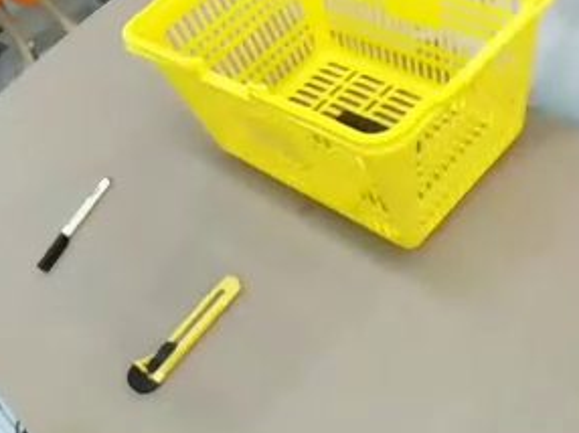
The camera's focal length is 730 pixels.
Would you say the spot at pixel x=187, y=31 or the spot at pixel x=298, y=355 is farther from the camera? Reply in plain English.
The spot at pixel x=187, y=31 is the more distant one.
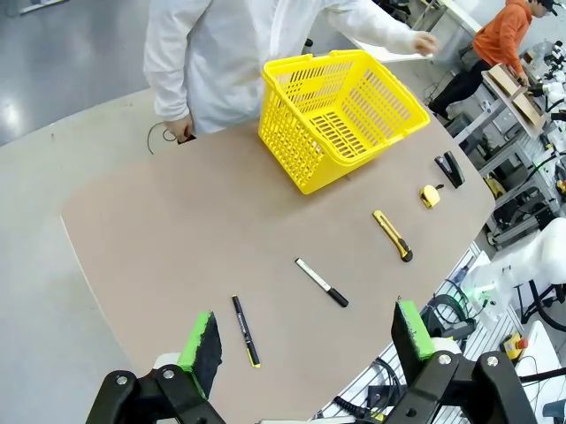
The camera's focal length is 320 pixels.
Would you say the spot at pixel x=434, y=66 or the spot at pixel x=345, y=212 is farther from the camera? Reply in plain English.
The spot at pixel x=434, y=66 is the more distant one.
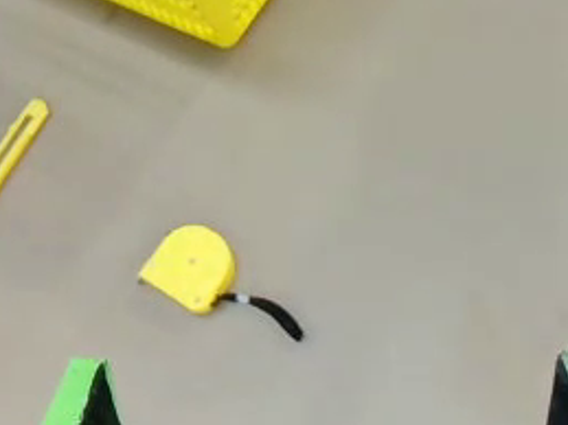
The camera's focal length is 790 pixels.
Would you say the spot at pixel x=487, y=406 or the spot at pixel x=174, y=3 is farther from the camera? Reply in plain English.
The spot at pixel x=174, y=3 is the more distant one.
